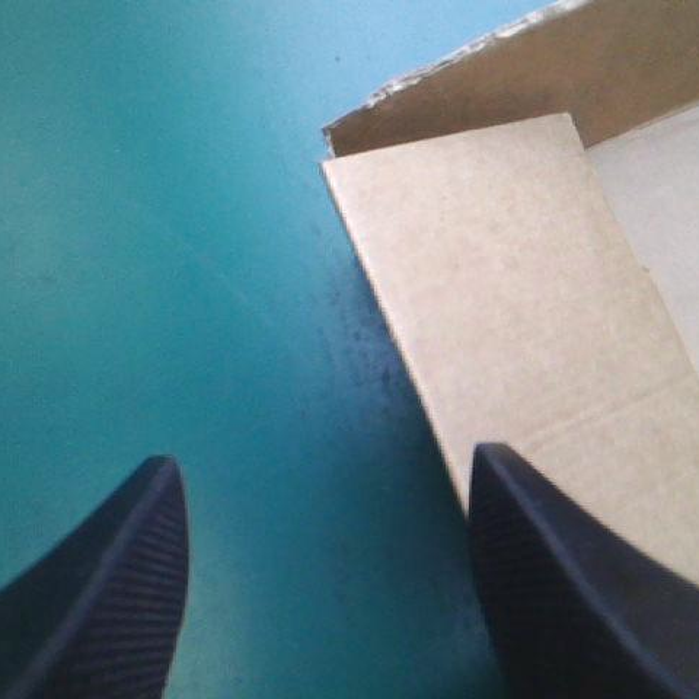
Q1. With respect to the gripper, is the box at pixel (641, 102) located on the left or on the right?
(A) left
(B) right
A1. B

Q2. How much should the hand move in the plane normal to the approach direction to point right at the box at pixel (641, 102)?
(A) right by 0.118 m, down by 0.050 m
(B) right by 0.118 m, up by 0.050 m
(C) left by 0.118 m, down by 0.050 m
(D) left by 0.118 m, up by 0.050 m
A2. B

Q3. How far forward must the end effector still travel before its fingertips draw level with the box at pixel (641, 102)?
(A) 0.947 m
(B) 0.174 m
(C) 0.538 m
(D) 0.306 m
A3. B

